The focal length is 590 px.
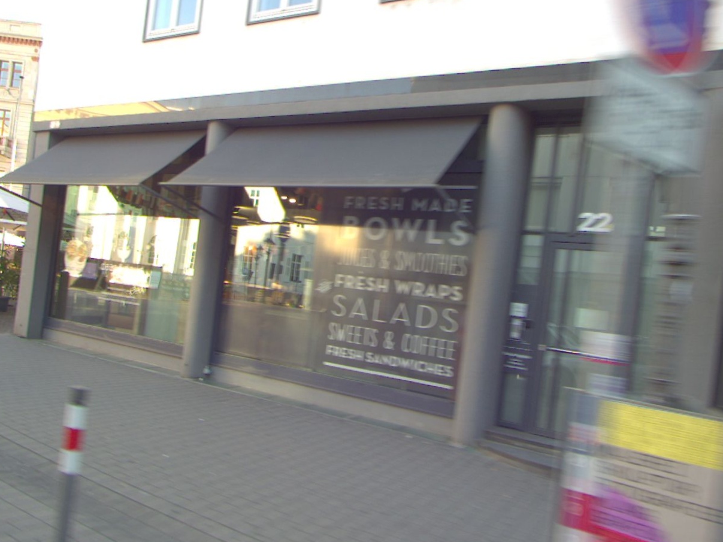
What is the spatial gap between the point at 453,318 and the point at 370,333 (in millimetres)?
1177

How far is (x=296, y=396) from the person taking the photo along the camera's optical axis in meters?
8.28

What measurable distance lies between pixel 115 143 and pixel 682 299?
993cm

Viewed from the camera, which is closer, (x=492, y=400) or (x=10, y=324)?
(x=492, y=400)

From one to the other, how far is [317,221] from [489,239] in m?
4.03

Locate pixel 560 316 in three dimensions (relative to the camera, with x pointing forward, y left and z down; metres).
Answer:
(6.95, -2.31, 0.52)

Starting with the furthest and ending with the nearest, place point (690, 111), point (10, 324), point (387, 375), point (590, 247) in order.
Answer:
point (10, 324) > point (387, 375) > point (590, 247) > point (690, 111)

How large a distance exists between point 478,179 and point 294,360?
3.48 m

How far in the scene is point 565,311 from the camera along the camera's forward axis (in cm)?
690

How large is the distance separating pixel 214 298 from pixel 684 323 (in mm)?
7415

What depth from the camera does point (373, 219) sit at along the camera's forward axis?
8036 mm

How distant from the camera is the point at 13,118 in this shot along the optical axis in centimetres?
4071

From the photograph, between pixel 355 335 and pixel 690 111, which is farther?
pixel 355 335

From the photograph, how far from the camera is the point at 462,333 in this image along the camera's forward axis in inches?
287

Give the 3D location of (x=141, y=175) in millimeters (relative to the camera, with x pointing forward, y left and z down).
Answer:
(8674, 3238, -1341)

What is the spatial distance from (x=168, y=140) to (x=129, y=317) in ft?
41.7

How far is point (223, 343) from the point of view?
9142mm

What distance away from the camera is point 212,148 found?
9.13m

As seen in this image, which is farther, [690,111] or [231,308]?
[231,308]

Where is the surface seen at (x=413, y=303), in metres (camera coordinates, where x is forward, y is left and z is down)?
(7.65, -0.67, 0.42)

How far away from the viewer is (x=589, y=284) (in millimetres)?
6860

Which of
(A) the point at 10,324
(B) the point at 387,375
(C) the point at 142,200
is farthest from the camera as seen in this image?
(A) the point at 10,324

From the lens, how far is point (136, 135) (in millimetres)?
10337
